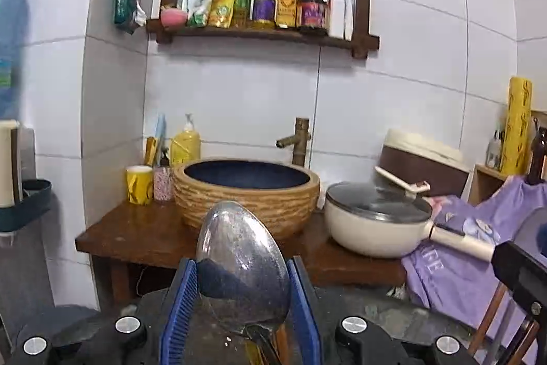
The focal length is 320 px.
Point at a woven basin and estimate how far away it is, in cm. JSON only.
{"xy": [246, 191], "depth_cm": 67.4}
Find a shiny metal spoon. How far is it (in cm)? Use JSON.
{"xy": [240, 275], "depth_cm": 10.7}
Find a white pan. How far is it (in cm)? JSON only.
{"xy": [378, 224], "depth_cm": 64.5}
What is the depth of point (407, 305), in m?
0.52
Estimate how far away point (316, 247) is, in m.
0.75
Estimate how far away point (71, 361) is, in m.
0.06
